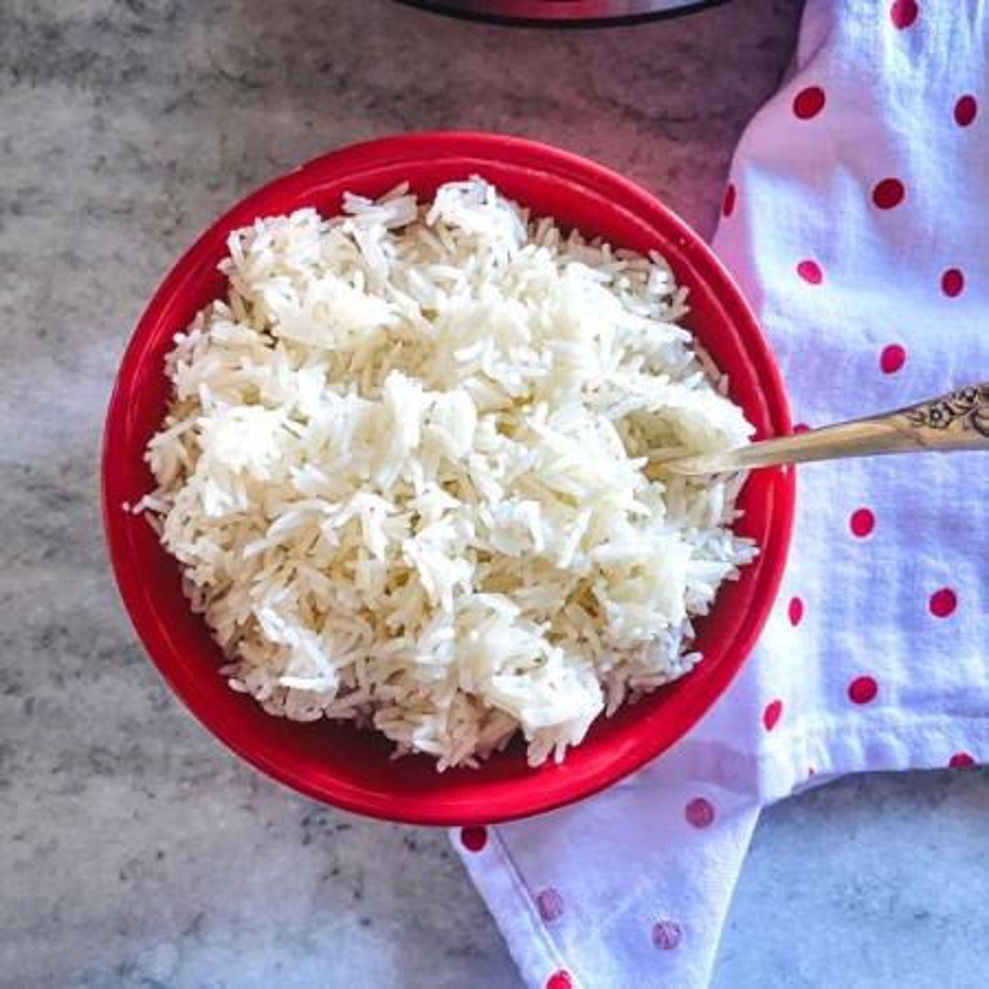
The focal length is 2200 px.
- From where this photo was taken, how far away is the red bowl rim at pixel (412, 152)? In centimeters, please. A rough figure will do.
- I'd estimate 48 cm.
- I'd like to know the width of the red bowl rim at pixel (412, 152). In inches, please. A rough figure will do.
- Roughly 6 in.
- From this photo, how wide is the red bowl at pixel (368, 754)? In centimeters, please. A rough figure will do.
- roughly 15 cm
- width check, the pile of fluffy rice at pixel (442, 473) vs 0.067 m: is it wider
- Yep.
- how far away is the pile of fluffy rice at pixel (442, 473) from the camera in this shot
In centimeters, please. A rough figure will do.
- I'd estimate 46 cm.
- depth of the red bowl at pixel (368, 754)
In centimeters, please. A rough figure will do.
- The camera is 49 cm from the red bowl at pixel (368, 754).
